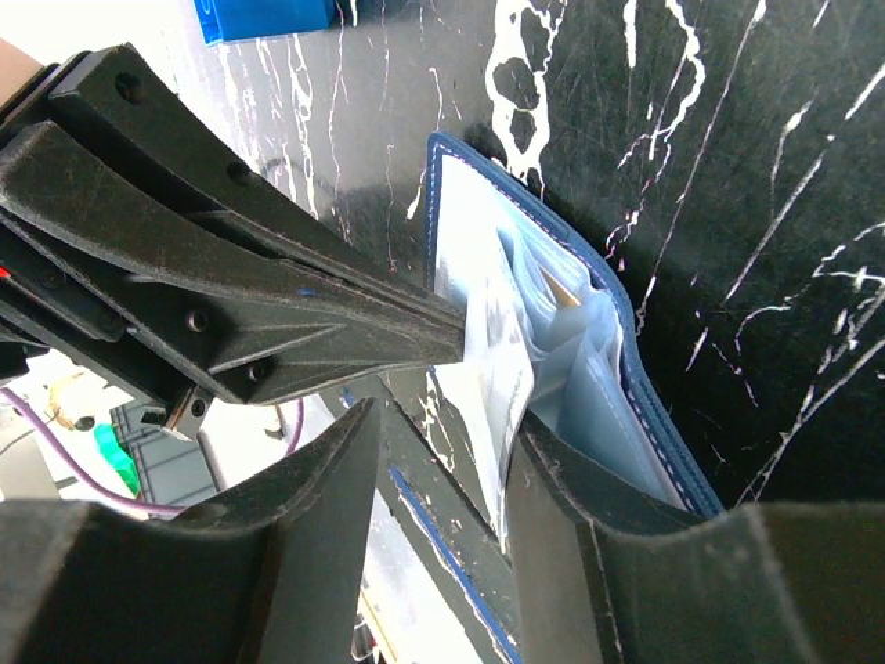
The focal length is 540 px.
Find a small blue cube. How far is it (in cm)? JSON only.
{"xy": [226, 20], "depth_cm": 17.6}
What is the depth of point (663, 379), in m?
0.12
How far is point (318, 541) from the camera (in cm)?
7.7
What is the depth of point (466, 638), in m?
0.34
